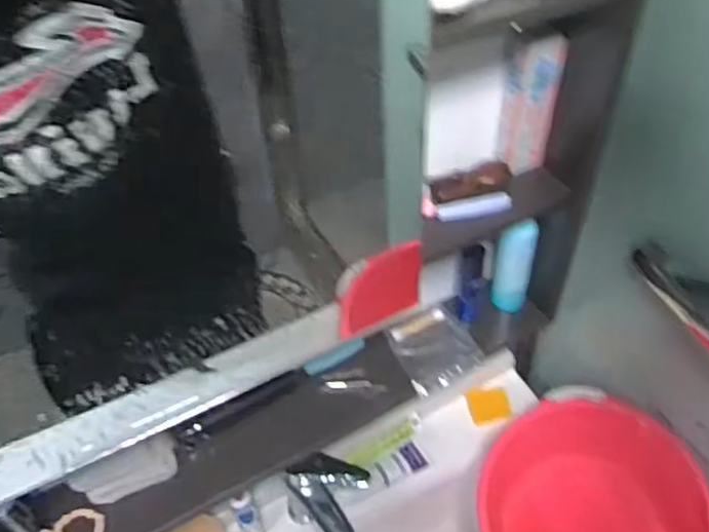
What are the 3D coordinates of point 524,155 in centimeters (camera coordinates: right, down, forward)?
(18.9, -12.1, 71.4)

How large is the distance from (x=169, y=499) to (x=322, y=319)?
467mm

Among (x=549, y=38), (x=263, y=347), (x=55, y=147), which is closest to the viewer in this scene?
(x=549, y=38)

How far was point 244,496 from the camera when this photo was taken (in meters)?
0.83

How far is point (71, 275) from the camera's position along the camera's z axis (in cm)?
98.9

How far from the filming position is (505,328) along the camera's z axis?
2.917 ft

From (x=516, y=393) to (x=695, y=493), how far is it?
13.22 inches

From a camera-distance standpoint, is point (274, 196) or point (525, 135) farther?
point (274, 196)

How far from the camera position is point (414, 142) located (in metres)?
1.05

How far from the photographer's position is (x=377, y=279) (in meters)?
1.03

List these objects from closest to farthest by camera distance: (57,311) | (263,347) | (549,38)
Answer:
(549,38)
(57,311)
(263,347)

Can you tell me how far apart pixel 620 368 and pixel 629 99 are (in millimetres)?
396

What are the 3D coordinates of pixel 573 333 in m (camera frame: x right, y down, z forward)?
(0.348, 0.107, 1.014)

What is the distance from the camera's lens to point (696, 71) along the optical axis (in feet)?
2.26

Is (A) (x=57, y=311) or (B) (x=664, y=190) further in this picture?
(A) (x=57, y=311)

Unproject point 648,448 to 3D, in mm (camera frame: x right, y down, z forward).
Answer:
(382, 236, 814)

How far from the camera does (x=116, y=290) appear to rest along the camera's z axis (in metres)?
1.04

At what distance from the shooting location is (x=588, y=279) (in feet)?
3.18

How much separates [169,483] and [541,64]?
576 mm

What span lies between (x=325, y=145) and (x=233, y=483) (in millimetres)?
1415

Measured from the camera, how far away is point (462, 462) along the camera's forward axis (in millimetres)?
1004

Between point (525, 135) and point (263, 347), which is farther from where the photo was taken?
point (263, 347)

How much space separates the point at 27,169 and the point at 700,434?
876 millimetres
